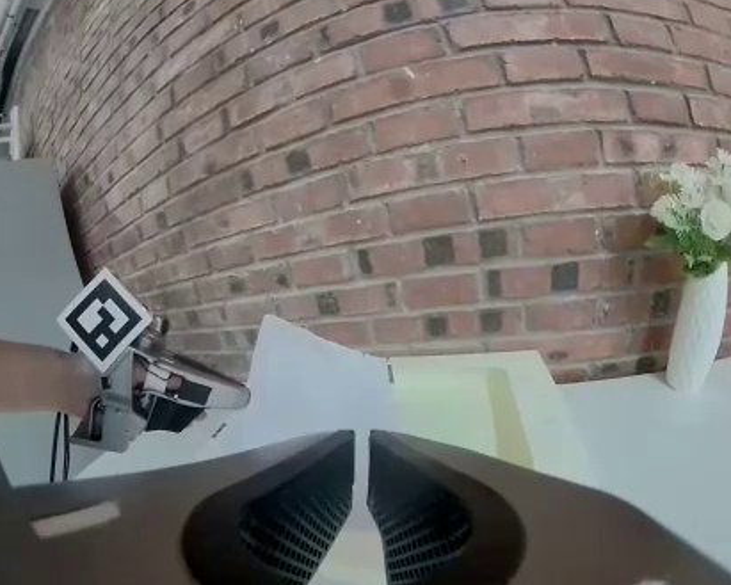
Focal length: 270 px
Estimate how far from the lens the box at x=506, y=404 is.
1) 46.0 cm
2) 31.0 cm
2)
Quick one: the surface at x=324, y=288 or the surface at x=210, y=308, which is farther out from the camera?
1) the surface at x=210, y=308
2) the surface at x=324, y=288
1)
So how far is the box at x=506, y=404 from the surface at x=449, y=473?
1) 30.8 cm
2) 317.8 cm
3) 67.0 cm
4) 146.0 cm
1)
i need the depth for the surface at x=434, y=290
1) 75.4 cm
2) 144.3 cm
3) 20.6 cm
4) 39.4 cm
4)
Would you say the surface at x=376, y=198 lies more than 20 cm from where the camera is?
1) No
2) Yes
2)
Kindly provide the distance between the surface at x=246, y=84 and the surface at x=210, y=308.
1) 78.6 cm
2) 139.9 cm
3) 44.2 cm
3)
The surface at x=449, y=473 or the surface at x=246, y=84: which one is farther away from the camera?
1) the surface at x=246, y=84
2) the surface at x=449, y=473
1)
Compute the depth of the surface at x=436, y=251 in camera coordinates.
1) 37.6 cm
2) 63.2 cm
1)
